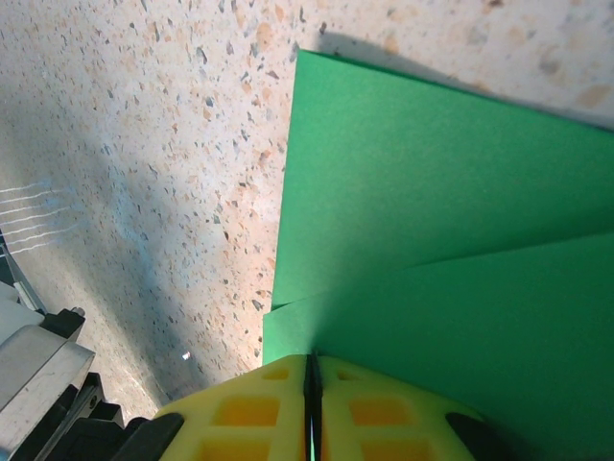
Quick check: how far is pixel (145,426) from pixel (250,139), in mm?
60
Quick check: how far is pixel (46,243) from pixel (313,407), in mm?
332
Quick check: how far is pixel (273,403) from pixel (127,74), in mm?
109
